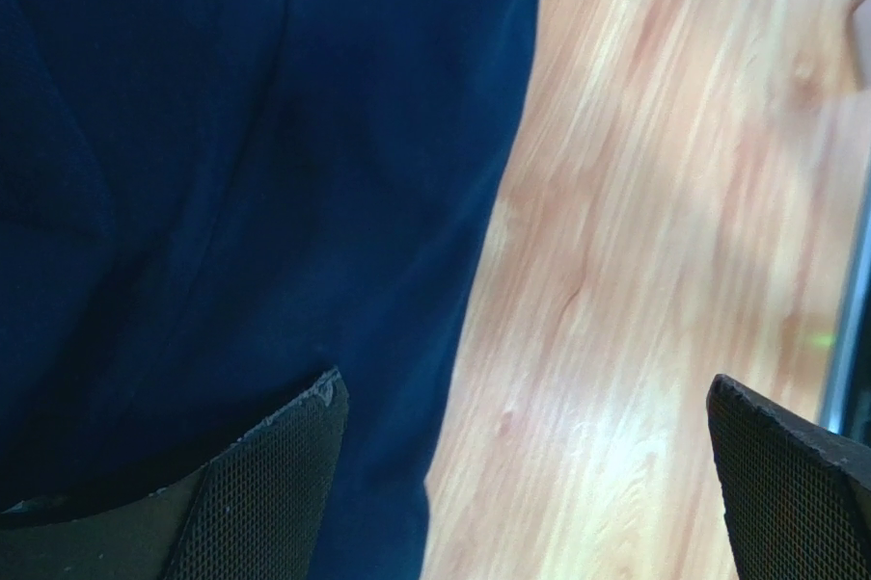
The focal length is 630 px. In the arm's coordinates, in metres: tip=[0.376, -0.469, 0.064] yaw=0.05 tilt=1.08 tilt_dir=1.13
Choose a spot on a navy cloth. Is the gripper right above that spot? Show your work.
Navy cloth: at (206, 131)
Spot straight below the gripper: (437, 377)
Gap right in the picture ≈ -0.063 m
Gap up in the picture ≈ 0.055 m
Picture right, in the arm's axes = (cos(yaw), sin(yaw)) = (cos(0.05), sin(0.05)) = (0.999, 0.050)
Picture up, in the arm's axes = (-sin(yaw), cos(yaw)) = (-0.050, 0.999)
Move = gap right * picture right + gap up * picture up = -0.063 * (0.999, 0.050) + 0.055 * (-0.050, 0.999) = (-0.066, 0.052) m
New position = tip + move = (0.376, -0.469) + (-0.066, 0.052) = (0.310, -0.417) m
Distance to move = sqrt((-0.066)^2 + 0.052^2) = 0.084 m
Lined up (within 0.02 m)? 0.084 >= 0.02, so no
